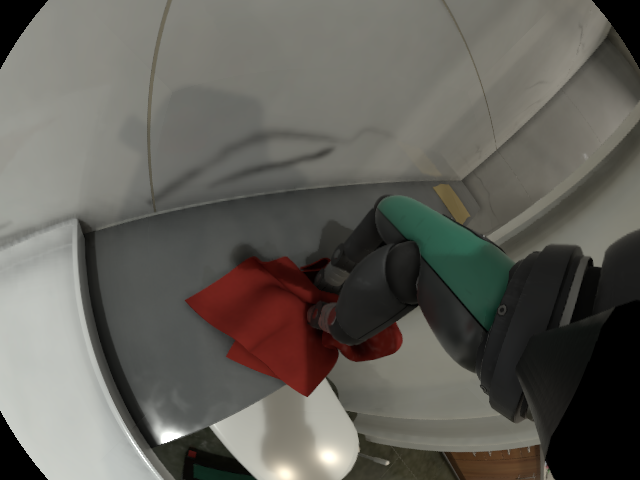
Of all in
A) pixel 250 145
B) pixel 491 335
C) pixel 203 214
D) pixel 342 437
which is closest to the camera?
pixel 491 335

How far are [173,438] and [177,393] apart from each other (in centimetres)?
4.1

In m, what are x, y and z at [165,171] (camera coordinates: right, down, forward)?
(-0.130, -0.057, 0.145)

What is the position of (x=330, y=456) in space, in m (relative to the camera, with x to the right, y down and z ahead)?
(0.034, 0.693, 0.454)

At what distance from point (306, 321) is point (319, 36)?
0.796 feet

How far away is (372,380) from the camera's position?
0.709 metres

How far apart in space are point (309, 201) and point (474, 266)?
25.0 centimetres

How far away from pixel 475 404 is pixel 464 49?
0.778m

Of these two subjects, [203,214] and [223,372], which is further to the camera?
[203,214]

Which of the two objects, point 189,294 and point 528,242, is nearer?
point 189,294

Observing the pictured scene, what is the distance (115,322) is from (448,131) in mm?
581

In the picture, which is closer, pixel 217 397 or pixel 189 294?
pixel 217 397

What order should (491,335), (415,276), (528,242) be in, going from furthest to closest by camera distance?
(528,242)
(415,276)
(491,335)

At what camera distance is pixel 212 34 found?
0.244 feet

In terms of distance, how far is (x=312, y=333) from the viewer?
19.6 cm

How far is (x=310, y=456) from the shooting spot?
1.421ft

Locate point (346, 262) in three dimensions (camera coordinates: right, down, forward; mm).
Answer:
(22, 18, 176)

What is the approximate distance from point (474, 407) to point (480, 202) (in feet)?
3.426

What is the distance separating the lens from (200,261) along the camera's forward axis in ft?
0.595

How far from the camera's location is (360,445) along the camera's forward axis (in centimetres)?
85.5

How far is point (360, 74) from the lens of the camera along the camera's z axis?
0.158 m

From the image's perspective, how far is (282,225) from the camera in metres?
0.252

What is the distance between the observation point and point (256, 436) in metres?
0.414
